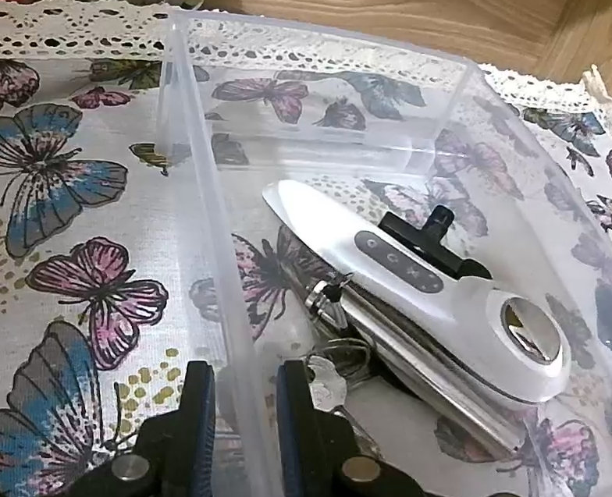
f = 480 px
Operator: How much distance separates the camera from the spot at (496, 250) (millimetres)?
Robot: I'd say 240 millimetres.
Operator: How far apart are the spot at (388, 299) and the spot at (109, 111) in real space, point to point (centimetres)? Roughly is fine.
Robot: They're about 17 centimetres apart.
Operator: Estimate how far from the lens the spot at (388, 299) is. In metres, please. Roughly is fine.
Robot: I'd say 0.18 metres.
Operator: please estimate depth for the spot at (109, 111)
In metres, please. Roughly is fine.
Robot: 0.23 metres.
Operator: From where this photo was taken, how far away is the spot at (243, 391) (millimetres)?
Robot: The spot at (243, 391) sits about 93 millimetres away.
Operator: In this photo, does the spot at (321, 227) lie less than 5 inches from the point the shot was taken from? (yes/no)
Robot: No
